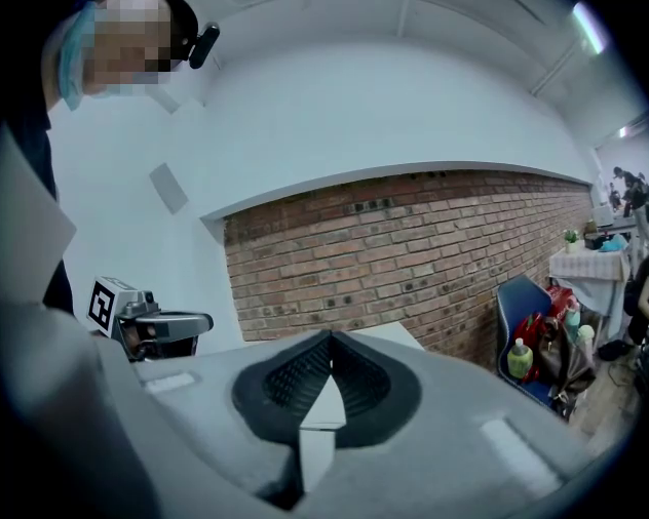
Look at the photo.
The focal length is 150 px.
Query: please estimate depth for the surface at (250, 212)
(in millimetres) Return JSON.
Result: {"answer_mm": 773}
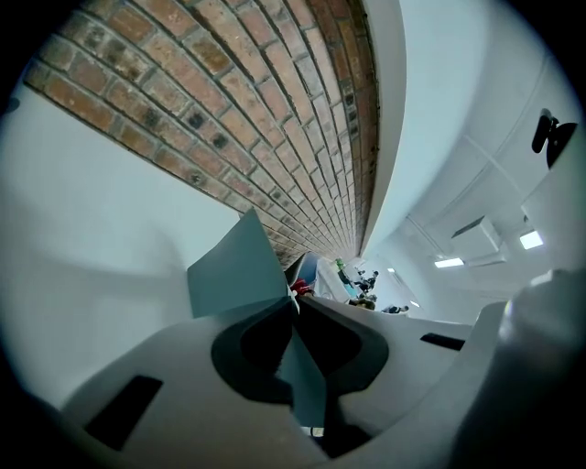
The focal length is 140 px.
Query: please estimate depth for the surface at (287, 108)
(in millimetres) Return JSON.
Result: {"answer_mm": 305}
